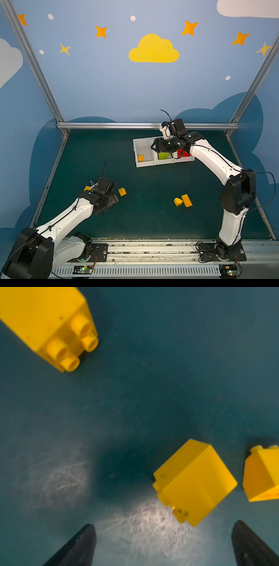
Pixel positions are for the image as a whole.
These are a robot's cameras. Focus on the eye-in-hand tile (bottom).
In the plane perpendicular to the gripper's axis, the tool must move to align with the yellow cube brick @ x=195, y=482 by 1.9 cm to the right and 2.2 cm up.
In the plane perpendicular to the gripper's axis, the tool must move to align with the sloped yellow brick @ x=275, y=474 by 8.0 cm to the right and 1.3 cm up.
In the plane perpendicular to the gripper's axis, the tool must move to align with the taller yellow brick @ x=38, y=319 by 5.3 cm to the left and 9.8 cm up.
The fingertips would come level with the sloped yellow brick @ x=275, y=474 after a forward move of 2.4 cm.
